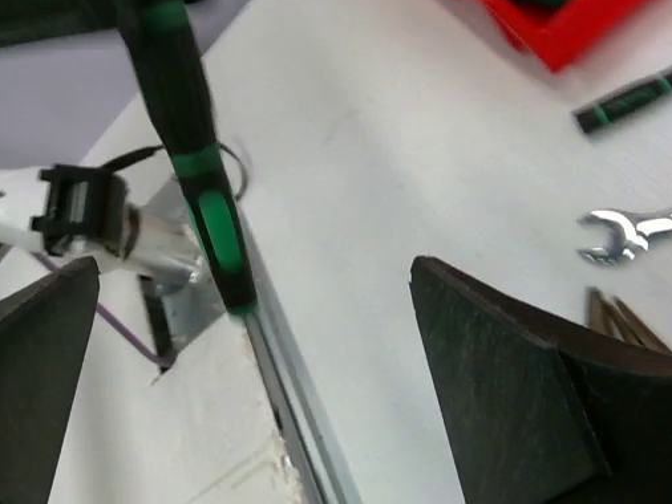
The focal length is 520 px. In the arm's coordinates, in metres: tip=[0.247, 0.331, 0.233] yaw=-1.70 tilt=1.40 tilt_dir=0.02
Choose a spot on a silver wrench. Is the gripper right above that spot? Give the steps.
Silver wrench: pixel (628, 231)
Spot straight below the gripper: (531, 372)
Offset right in the picture ≈ 0.072 m
Offset up in the picture ≈ 0.068 m
Picture right, in the arm's axes = (cos(yaw), sin(yaw)) = (cos(-1.70), sin(-1.70)) = (-0.129, -0.992)
Picture up, in the arm's axes = (-sin(yaw), cos(yaw)) = (0.992, -0.129)
Move = offset right · picture right + offset up · picture up = 0.072 · (-0.129, -0.992) + 0.068 · (0.992, -0.129) = (0.058, -0.080) m
Goal = tip + move = (0.247, 0.331) + (0.058, -0.080) = (0.305, 0.251) m
Length of the move = √(0.058² + (-0.080)²) = 0.099 m
Lined up (within 0.02 m)? 0.099 ≥ 0.02, so no
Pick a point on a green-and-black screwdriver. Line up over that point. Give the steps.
Green-and-black screwdriver: pixel (194, 175)
Spot straight below the gripper: (531, 372)
Offset right in the picture ≈ 0.010 m (as if seen from straight overhead; perspective puts the point's pixel left of the landing spot)
Offset up in the picture ≈ 0.014 m
Picture right, in the arm's axes = (cos(yaw), sin(yaw)) = (cos(-1.70), sin(-1.70)) = (-0.129, -0.992)
Picture up, in the arm's axes = (-sin(yaw), cos(yaw)) = (0.992, -0.129)
Move = offset right · picture right + offset up · picture up = 0.010 · (-0.129, -0.992) + 0.014 · (0.992, -0.129) = (0.013, -0.012) m
Goal = tip + move = (0.247, 0.331) + (0.013, -0.012) = (0.260, 0.319) m
Length of the move = √(0.013² + (-0.012)²) = 0.018 m
Lined up before moving (within 0.02 m)? 0.018 < 0.02, so yes
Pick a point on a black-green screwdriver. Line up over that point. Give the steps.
Black-green screwdriver: pixel (628, 101)
Spot straight below the gripper: (531, 372)
Offset right in the picture ≈ 0.097 m
Offset up in the picture ≈ 0.140 m
Picture right, in the arm's axes = (cos(yaw), sin(yaw)) = (cos(-1.70), sin(-1.70)) = (-0.129, -0.992)
Picture up, in the arm's axes = (-sin(yaw), cos(yaw)) = (0.992, -0.129)
Move = offset right · picture right + offset up · picture up = 0.097 · (-0.129, -0.992) + 0.140 · (0.992, -0.129) = (0.126, -0.114) m
Goal = tip + move = (0.247, 0.331) + (0.126, -0.114) = (0.373, 0.217) m
Length of the move = √(0.126² + (-0.114)²) = 0.170 m
Lined up before moving (within 0.02 m)? 0.170 ≥ 0.02, so no
